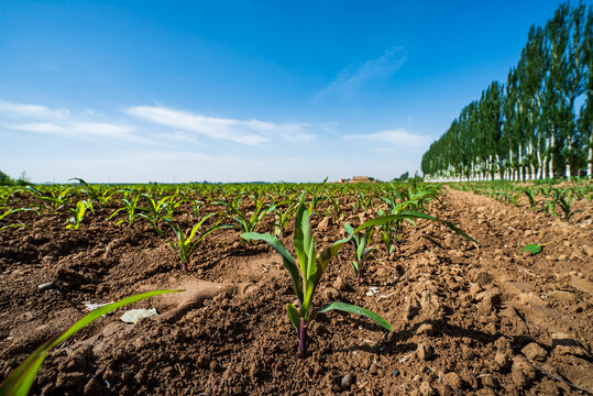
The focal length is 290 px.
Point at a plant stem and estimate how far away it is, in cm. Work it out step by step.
Pixel: (303, 340)
Edges: (303, 319), (303, 358)
Span in the image = 358 - 319 = 39 px
True span ≈ 5.0 cm
Depth = focal length * true span / span in the image = 290 * 5.0 / 39 = 37.2 cm
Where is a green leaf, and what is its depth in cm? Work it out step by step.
Pixel: (303, 237)
Edges: (302, 194), (305, 282)
Span in the image = sqrt((305 - 302)^2 + (282 - 194)^2) = 88 px
True span ≈ 11.6 cm
Depth = focal length * true span / span in the image = 290 * 11.6 / 88 = 38.2 cm
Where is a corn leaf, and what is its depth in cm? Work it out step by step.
Pixel: (358, 311)
Edges: (328, 305), (391, 325)
Span in the image = sqrt((391 - 328)^2 + (325 - 305)^2) = 66 px
True span ≈ 8.0 cm
Depth = focal length * true span / span in the image = 290 * 8.0 / 66 = 35.2 cm
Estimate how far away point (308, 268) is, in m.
0.369
